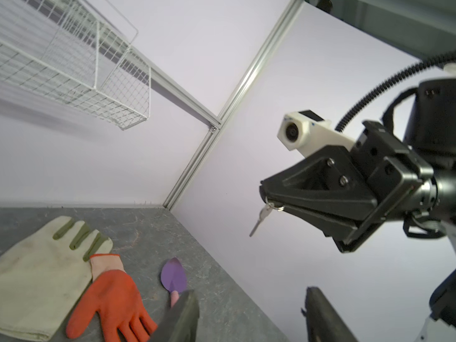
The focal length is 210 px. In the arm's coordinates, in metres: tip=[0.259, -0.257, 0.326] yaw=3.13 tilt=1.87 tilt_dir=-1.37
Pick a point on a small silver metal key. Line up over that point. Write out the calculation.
Small silver metal key: pixel (270, 206)
Spot straight below the gripper: below the image
Error right in the image ≈ 0.001 m
Error up in the image ≈ 0.070 m
Image right, in the arm's axes = (cos(yaw), sin(yaw)) = (cos(3.13), sin(3.13)) = (-1.000, 0.012)
Image up, in the arm's axes = (-sin(yaw), cos(yaw)) = (-0.012, -1.000)
Move = error right × image right + error up × image up = 0.001 × (-1.000, 0.012) + 0.070 × (-0.012, -1.000) = (-0.002, -0.070) m
Target = tip + move = (0.259, -0.257) + (-0.002, -0.070) = (0.257, -0.327) m
Length of the move = √((-0.002)² + (-0.070)²) = 0.070 m
Lined up before moving (within 0.02 m)? 0.070 ≥ 0.02, so no
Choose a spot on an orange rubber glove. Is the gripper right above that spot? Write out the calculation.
Orange rubber glove: pixel (111, 298)
Spot straight below the gripper: below the image
Error right in the image ≈ -0.107 m
Error up in the image ≈ 0.276 m
Image right, in the arm's axes = (cos(yaw), sin(yaw)) = (cos(3.13), sin(3.13)) = (-1.000, 0.012)
Image up, in the arm's axes = (-sin(yaw), cos(yaw)) = (-0.012, -1.000)
Move = error right × image right + error up × image up = -0.107 × (-1.000, 0.012) + 0.276 × (-0.012, -1.000) = (0.104, -0.277) m
Target = tip + move = (0.259, -0.257) + (0.104, -0.277) = (0.363, -0.534) m
Length of the move = √(0.104² + (-0.277)²) = 0.296 m
Lined up (within 0.02 m)? 0.296 ≥ 0.02, so no
